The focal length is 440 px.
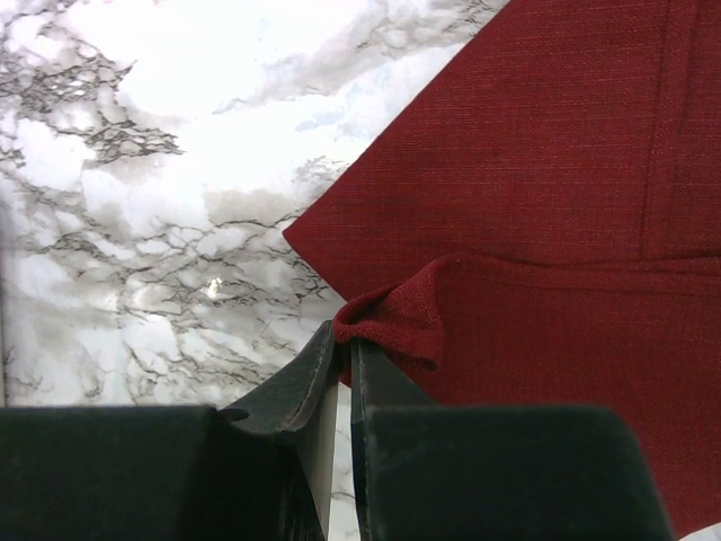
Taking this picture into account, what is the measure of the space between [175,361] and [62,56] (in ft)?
0.645

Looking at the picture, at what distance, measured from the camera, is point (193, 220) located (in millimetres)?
256

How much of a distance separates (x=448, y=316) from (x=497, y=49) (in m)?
0.117

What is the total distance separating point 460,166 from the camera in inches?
7.89

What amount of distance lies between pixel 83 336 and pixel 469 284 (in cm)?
25.9

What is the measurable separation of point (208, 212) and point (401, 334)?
0.160 m

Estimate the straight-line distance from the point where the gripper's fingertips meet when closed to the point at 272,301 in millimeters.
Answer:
111

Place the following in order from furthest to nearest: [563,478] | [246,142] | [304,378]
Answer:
[246,142] → [304,378] → [563,478]

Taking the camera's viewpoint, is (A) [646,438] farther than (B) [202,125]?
No

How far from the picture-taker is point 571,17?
17.5cm

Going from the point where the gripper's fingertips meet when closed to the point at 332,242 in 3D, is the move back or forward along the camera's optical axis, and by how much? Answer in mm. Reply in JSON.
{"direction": "forward", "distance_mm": 69}

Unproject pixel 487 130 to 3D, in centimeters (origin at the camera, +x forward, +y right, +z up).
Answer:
(19.5, 5.5, 6.3)

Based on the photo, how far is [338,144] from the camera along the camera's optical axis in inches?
8.82

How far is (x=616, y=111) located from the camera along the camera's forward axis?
0.596ft

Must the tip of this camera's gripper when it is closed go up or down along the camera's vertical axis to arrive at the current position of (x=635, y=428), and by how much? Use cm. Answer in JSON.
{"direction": "down", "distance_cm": 5.0}

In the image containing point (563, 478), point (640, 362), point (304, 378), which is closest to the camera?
point (563, 478)

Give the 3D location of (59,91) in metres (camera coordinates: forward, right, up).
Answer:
(0.268, -0.187, 0.111)

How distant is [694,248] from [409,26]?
0.520ft

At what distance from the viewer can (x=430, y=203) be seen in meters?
0.206

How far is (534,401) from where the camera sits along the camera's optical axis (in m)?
0.204

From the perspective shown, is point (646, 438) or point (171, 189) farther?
point (171, 189)

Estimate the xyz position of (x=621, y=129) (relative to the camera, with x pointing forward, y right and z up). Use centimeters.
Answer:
(18.2, 10.7, 6.0)

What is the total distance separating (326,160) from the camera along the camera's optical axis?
227 mm

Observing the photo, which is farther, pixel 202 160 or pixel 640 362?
pixel 202 160

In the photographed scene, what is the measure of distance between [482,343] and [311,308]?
9.4cm

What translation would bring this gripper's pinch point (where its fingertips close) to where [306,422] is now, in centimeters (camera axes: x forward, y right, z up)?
(-7.5, -0.3, -0.5)

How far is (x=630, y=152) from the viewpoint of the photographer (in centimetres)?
18.3
